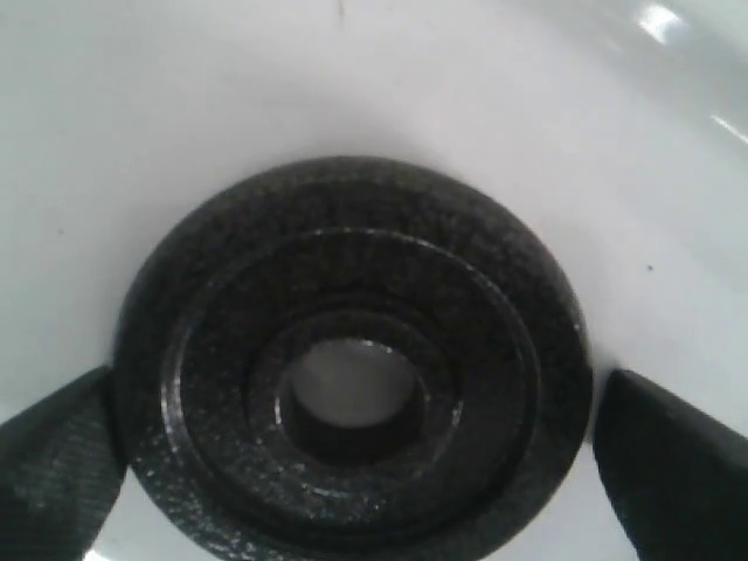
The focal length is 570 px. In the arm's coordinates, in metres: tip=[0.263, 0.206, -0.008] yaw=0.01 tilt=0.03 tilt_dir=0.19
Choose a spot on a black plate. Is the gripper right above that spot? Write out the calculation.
Black plate: at (352, 210)
Where the gripper would land: (369, 408)
Offset right in the picture ≈ -0.004 m
Offset up in the picture ≈ 0.046 m
Picture right, in the arm's axes = (cos(yaw), sin(yaw)) = (cos(0.01), sin(0.01)) = (1.000, 0.010)
Picture up, in the arm's axes = (-sin(yaw), cos(yaw)) = (-0.010, 1.000)
Move = offset right · picture right + offset up · picture up = -0.004 · (1.000, 0.010) + 0.046 · (-0.010, 1.000) = (-0.004, 0.046) m
Target = tip + move = (0.263, 0.206) + (-0.004, 0.046) = (0.259, 0.252) m
Length of the move = √((-0.004)² + 0.046²) = 0.046 m
Lined up (within 0.02 m)? 0.046 ≥ 0.02, so no
